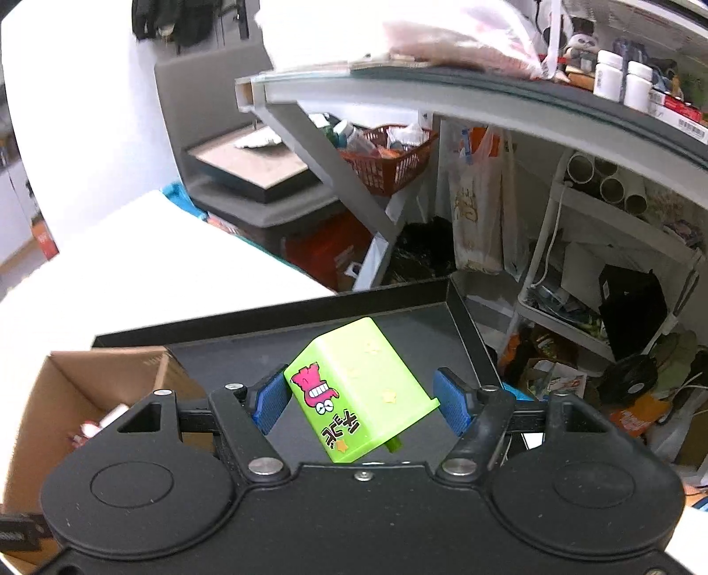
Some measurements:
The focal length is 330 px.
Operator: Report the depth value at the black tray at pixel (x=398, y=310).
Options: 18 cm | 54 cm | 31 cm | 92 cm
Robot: 31 cm
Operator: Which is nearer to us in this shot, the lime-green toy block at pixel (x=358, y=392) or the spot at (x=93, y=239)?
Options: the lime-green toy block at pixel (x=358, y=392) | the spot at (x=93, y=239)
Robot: the lime-green toy block at pixel (x=358, y=392)
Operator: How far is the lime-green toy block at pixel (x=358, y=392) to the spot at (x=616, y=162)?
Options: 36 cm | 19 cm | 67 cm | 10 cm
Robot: 19 cm
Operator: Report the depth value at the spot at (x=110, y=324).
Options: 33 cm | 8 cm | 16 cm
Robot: 33 cm
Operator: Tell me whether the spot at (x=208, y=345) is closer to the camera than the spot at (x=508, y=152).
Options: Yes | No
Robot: Yes
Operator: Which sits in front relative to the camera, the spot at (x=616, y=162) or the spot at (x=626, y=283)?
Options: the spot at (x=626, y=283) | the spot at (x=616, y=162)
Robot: the spot at (x=616, y=162)
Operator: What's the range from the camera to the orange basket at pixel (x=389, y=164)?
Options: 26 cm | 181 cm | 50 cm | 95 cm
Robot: 50 cm
